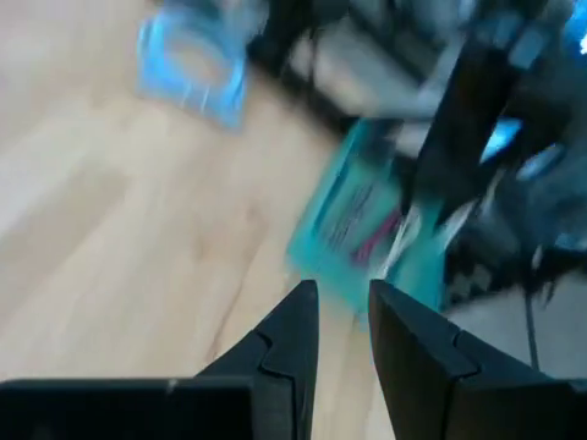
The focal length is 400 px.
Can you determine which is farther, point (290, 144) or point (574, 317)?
point (574, 317)

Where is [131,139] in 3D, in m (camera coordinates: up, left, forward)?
(0.083, 0.168, 0.414)

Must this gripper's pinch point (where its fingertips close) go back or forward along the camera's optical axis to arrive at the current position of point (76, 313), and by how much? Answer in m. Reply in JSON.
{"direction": "forward", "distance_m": 0.201}

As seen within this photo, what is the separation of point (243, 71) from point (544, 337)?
259.5cm

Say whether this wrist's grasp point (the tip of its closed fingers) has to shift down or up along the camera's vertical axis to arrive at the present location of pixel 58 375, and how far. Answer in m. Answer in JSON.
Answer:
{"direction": "down", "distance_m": 0.092}

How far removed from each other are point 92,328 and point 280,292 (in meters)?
0.18

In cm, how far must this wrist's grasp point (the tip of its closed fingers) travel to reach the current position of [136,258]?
29.2

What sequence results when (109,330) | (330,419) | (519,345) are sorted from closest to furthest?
(109,330)
(330,419)
(519,345)

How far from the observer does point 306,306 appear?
0.09 meters

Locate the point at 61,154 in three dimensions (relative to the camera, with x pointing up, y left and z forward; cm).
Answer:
(6.0, 21.1, 36.5)

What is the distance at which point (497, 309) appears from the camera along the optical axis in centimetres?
223.8

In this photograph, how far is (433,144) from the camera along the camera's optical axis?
0.38m

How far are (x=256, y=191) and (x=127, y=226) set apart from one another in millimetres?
159

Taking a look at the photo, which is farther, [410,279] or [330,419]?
[410,279]

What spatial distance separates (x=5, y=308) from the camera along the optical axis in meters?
0.29

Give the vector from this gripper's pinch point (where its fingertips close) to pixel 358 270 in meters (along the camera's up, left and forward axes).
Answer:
(-0.045, -0.070, 0.393)

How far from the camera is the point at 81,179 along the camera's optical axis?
14.33 inches

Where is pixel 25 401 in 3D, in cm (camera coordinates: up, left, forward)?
(-1.7, 2.5, 3.6)

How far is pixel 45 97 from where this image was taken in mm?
383

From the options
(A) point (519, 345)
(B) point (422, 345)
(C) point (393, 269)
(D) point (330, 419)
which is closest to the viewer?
(B) point (422, 345)

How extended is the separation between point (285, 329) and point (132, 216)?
33.5 centimetres

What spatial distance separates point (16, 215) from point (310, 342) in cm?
33.1

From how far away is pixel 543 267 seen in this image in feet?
2.28

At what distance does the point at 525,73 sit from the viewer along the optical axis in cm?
31.1

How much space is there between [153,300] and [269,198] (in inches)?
7.50

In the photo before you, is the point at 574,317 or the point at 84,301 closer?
the point at 84,301

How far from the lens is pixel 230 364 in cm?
6.2
